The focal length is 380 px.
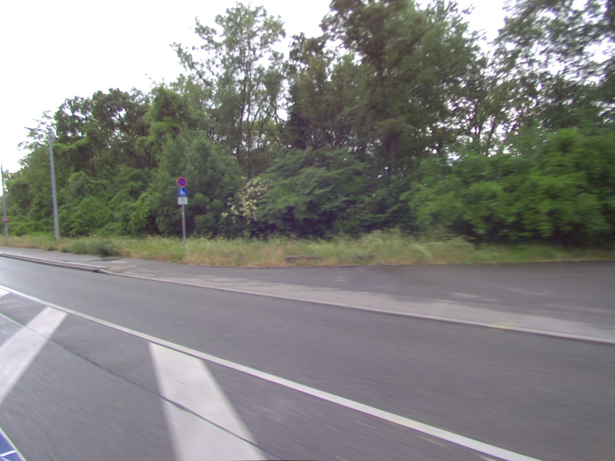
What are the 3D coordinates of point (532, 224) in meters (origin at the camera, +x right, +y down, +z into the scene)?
(7.99, -0.21, 14.25)

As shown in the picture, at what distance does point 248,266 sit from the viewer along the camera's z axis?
14.1m

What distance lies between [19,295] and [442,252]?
13027 mm

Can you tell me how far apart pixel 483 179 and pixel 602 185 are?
399cm

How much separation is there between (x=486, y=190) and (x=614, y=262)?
4308 mm

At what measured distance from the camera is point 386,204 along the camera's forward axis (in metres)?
18.5

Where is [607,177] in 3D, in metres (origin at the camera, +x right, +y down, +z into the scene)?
(10.26, -1.76, 13.94)

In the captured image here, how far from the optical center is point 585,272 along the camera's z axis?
10179 mm

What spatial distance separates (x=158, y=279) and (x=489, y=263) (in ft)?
36.0

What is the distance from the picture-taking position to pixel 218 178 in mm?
21683

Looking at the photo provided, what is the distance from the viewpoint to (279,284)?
32.0ft

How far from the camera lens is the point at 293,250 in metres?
15.1

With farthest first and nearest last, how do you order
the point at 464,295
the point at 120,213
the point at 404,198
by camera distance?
1. the point at 120,213
2. the point at 404,198
3. the point at 464,295

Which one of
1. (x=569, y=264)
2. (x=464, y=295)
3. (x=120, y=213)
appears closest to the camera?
(x=464, y=295)

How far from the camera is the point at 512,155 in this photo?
1483cm

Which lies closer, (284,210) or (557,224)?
(557,224)

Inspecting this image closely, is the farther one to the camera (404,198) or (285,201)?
(285,201)

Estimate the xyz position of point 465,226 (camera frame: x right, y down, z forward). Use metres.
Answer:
(6.29, -0.15, 15.82)

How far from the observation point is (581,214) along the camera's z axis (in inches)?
537

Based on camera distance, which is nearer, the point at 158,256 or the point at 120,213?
the point at 158,256

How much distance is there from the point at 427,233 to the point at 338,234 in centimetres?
425

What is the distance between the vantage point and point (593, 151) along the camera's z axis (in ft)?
44.8

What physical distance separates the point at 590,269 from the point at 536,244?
8.44ft
